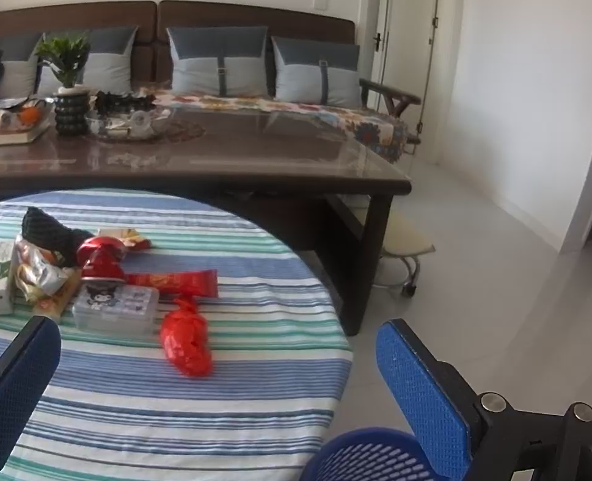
Depth estimate for pixel [485, 245], please. (Unit: centimetres) 180.7 centimetres
Can you tell if pixel [5, 273] is more than 50 centimetres away from the camera? (yes/no) no
What's the camera depth reading for pixel [483, 189] (centimetres)? 252.7 centimetres
